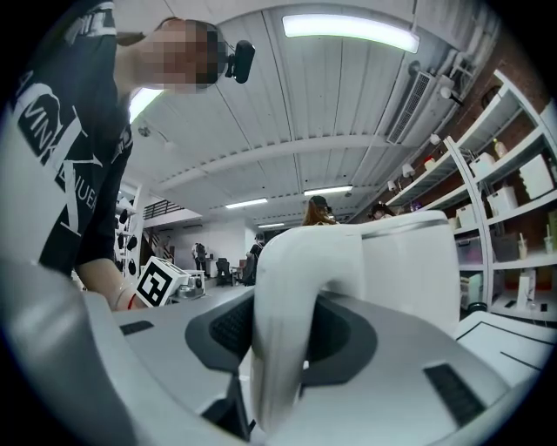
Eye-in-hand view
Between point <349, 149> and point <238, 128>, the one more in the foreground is point <238, 128>.
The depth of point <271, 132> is 185 centimetres.
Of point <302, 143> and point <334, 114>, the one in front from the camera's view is point <334, 114>.
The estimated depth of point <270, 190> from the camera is 372 centimetres.
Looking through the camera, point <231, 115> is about 147 centimetres away.
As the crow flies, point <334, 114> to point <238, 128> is 146 centimetres.
